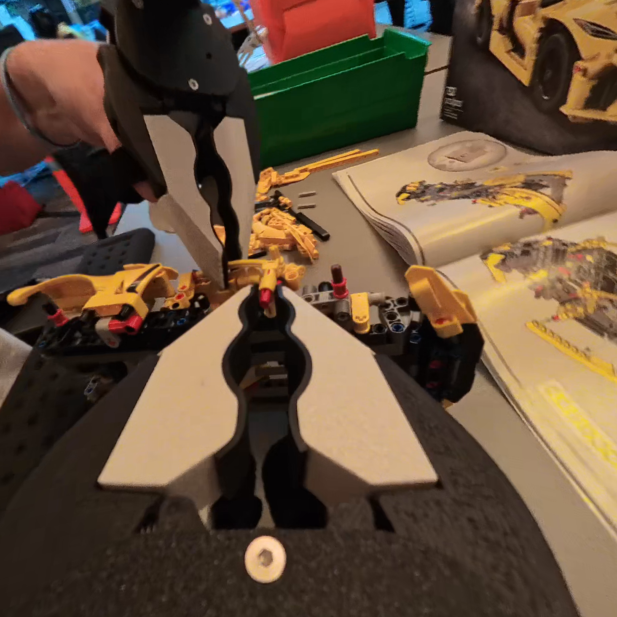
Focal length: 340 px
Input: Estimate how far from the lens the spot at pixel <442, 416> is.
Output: It's roughly 8.0 centimetres from the lens.
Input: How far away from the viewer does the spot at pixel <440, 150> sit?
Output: 48.2 centimetres from the camera.
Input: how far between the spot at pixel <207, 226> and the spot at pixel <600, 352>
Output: Approximately 25.2 centimetres.
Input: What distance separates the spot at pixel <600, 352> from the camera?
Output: I'd estimate 23.1 centimetres.
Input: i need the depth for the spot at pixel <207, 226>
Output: I'd say 19.5 centimetres.
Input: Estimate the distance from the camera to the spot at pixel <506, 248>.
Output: It's roughly 29.0 centimetres from the lens.
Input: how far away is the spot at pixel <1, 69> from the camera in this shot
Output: The spot at pixel <1, 69> sits about 23.5 centimetres away.
